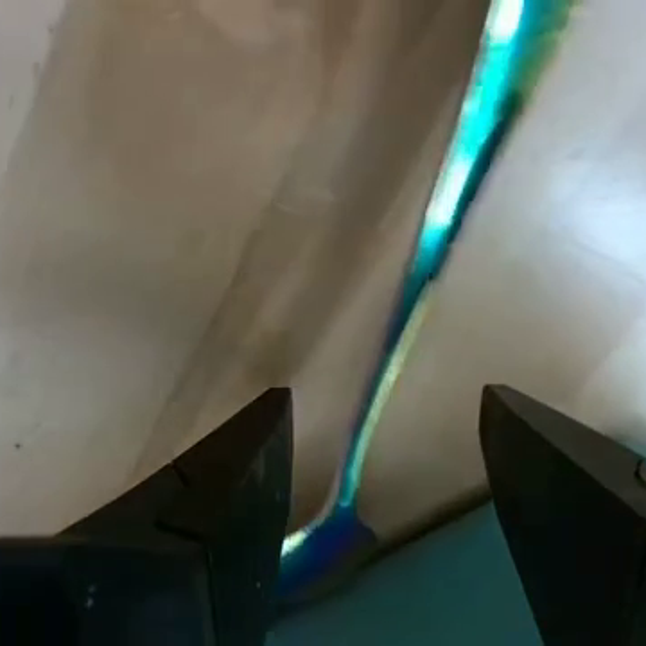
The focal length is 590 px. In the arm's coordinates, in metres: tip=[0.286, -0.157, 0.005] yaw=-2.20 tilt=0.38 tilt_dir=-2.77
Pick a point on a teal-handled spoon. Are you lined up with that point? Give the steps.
Teal-handled spoon: at (445, 198)
Spot straight below the gripper: (361, 361)
Error right in the image ≈ 0.016 m
Error up in the image ≈ 0.035 m
Image right, in the arm's axes = (cos(yaw), sin(yaw)) = (cos(-2.20), sin(-2.20)) = (-0.589, -0.808)
Image up, in the arm's axes = (-sin(yaw), cos(yaw)) = (0.808, -0.589)
Move = error right * image right + error up * image up = 0.016 * (-0.589, -0.808) + 0.035 * (0.808, -0.589) = (0.019, -0.034) m
Goal = tip + move = (0.286, -0.157) + (0.019, -0.034) = (0.305, -0.191) m
Distance to move = sqrt(0.019^2 + (-0.034)^2) = 0.039 m
Lined up (within 0.02 m)? 0.039 >= 0.02, so no
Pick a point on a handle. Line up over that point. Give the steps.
Handle: at (379, 388)
Spot straight below the gripper: (361, 361)
Error right in the image ≈ 0.005 m
Error up in the image ≈ -0.009 m
Image right, in the arm's axes = (cos(yaw), sin(yaw)) = (cos(-2.20), sin(-2.20)) = (-0.589, -0.808)
Image up, in the arm's axes = (-sin(yaw), cos(yaw)) = (0.808, -0.589)
Move = error right * image right + error up * image up = 0.005 * (-0.589, -0.808) + (-0.009) * (0.808, -0.589) = (-0.010, 0.001) m
Goal = tip + move = (0.286, -0.157) + (-0.010, 0.001) = (0.276, -0.156) m
Distance to move = sqrt((-0.010)^2 + 0.001^2) = 0.010 m
Already lined up (within 0.02 m)? 0.010 < 0.02, so yes
